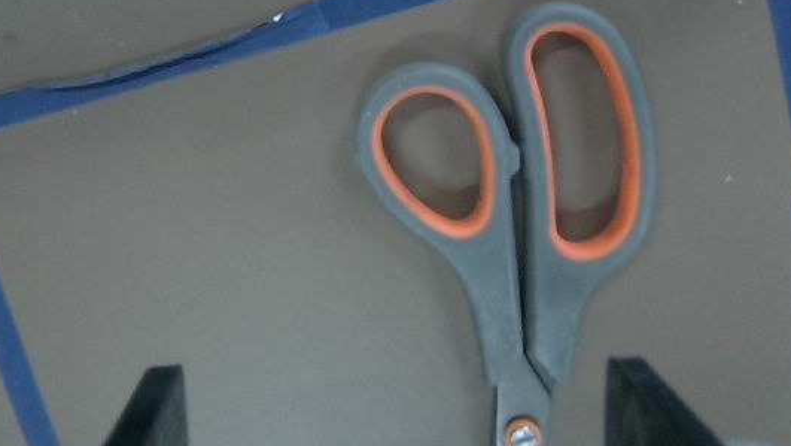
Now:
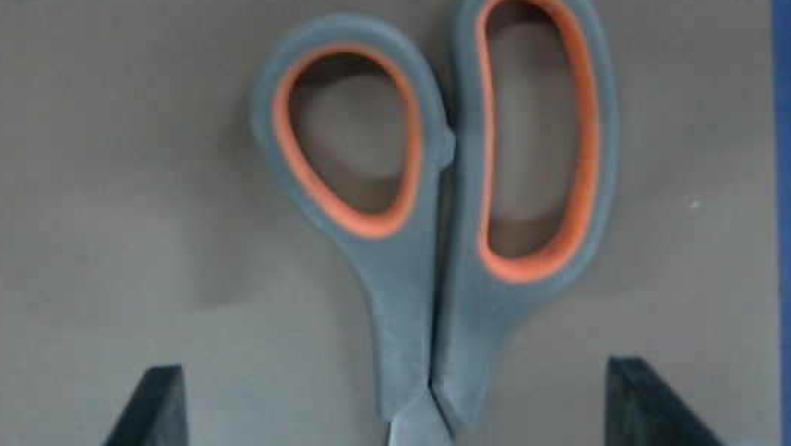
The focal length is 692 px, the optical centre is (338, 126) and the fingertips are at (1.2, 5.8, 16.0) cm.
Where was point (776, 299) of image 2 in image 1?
out of view
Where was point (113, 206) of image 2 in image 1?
[253, 236]
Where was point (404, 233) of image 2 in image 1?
[487, 231]
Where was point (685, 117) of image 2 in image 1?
[709, 108]
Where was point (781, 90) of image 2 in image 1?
[788, 74]
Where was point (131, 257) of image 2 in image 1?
[271, 275]
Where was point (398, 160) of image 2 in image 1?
[475, 173]
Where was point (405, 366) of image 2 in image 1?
[503, 339]
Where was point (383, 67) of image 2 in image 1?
[454, 101]
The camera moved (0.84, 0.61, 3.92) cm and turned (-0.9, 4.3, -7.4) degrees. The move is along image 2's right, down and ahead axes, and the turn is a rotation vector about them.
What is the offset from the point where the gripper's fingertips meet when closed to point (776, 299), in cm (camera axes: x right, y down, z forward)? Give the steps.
Same point in image 1: out of view, so can't triangulate
Estimated depth ≈ 16.5 cm
Right of the camera = (x - centre x) * depth / focal length = (776 - 338) * 16.5 / 692 = 10.4 cm
Down from the camera = (y - centre y) * depth / focal length = (299 - 126) * 16.5 / 692 = 4.1 cm
From the fingertips = (right, down, depth) - fingertips = (10.4, 4.1, 16.5) - (1.2, 5.8, 16.0) = (9.2, -1.7, 0.5) cm
Is that point where the fingertips would close? no
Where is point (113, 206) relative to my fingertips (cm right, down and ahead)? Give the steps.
Same point in image 1: (253, 236)
Lens distortion: small
With the camera's turn undone = (253, 236) rotated by (0.9, -4.3, 7.4) degrees = (187, 211)
Parallax in x = 187 - 113 = 74 px
Pixels from centre = 187 - 338 = -151 px
Depth = (focal length * move right - pixels from centre * move ahead) / parallax = (692 * 0.84 - (-151) * 3.92) / 74 = (581.28 - (-591.92)) / 74 = 1173.2 / 74 = 15.9 cm
Right of the camera = (x - centre x) * depth / focal length = (113 - 338) * 15.9 / 692 = -5.2 cm
Down from the camera = (y - centre y) * depth / focal length = (206 - 126) * 15.9 / 692 = 1.8 cm
From the fingertips = (right, down, depth) - fingertips = (-5.2, 1.8, 15.9) - (1.2, 5.8, 16.0) = (-6.4, -4.0, -0.1) cm
Is that point where the fingertips would close? no
